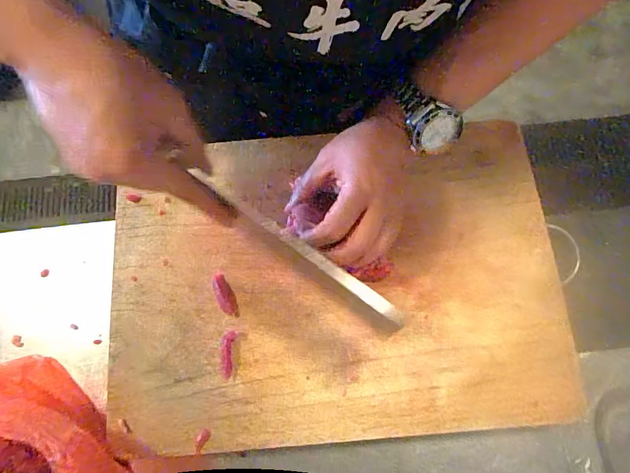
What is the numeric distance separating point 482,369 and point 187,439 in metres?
0.25

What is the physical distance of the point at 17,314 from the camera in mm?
409

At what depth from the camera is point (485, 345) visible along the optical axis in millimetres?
344

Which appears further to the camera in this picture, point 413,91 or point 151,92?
point 413,91

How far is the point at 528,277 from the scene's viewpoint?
1.171 ft

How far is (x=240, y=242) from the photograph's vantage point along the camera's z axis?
389 mm

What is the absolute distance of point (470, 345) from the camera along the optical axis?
34.6cm

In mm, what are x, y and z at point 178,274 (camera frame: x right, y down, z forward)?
(-126, 35, 383)

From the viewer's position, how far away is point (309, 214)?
34.6 cm

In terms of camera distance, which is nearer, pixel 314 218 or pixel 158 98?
pixel 158 98

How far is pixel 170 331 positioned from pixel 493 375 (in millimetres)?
277

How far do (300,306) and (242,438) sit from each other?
11.8cm

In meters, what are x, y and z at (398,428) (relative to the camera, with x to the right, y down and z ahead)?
(0.067, 0.153, 0.330)

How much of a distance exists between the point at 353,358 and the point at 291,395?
61mm

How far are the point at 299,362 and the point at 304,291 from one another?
63 millimetres

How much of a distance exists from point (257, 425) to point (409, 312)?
15.8 cm

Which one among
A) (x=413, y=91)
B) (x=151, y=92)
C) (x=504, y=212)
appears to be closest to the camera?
(x=151, y=92)

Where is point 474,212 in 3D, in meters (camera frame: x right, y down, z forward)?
(0.147, -0.023, 0.383)

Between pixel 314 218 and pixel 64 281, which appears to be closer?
pixel 314 218

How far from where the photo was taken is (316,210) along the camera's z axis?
34.3 cm

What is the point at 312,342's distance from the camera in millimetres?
362

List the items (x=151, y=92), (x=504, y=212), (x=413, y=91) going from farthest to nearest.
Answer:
(x=504, y=212), (x=413, y=91), (x=151, y=92)

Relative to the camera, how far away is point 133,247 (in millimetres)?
387
